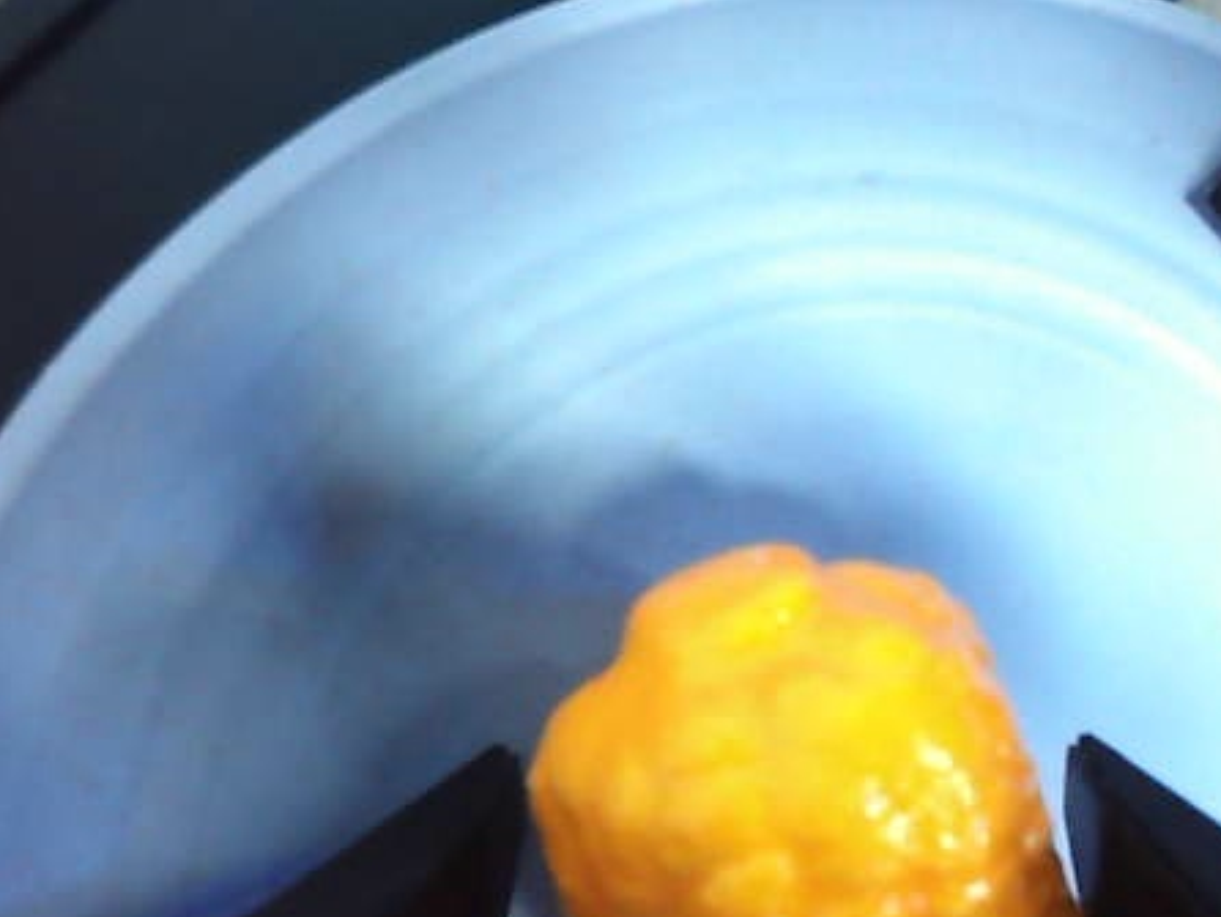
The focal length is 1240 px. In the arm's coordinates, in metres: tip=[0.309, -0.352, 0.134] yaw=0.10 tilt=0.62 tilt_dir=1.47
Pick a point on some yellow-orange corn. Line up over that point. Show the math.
Yellow-orange corn: pixel (819, 874)
Where the gripper would land: (808, 776)
Error right in the picture ≈ -0.002 m
Error up in the picture ≈ -0.008 m
Picture right, in the arm's axes = (cos(yaw), sin(yaw)) = (cos(0.10), sin(0.10)) = (0.995, 0.100)
Picture up, in the arm's axes = (-sin(yaw), cos(yaw)) = (-0.100, 0.995)
Move = error right · picture right + error up · picture up = -0.002 · (0.995, 0.100) + (-0.008) · (-0.100, 0.995) = (-0.001, -0.008) m
Target = tip + move = (0.309, -0.352) + (-0.001, -0.008) = (0.308, -0.360) m
Distance to move = √((-0.001)² + (-0.008)²) = 0.008 m
Lined up before moving (within 0.02 m)? 0.008 < 0.02, so yes
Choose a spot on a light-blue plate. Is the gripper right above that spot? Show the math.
Light-blue plate: pixel (997, 313)
Where the gripper would land: (808, 776)
Error right in the picture ≈ 0.025 m
Error up in the picture ≈ 0.054 m
Picture right, in the arm's axes = (cos(yaw), sin(yaw)) = (cos(0.10), sin(0.10)) = (0.995, 0.100)
Picture up, in the arm's axes = (-sin(yaw), cos(yaw)) = (-0.100, 0.995)
Move = error right · picture right + error up · picture up = 0.025 · (0.995, 0.100) + 0.054 · (-0.100, 0.995) = (0.019, 0.056) m
Target = tip + move = (0.309, -0.352) + (0.019, 0.056) = (0.328, -0.296) m
Distance to move = √(0.019² + 0.056²) = 0.059 m
Lined up (within 0.02 m)? 0.059 ≥ 0.02, so no
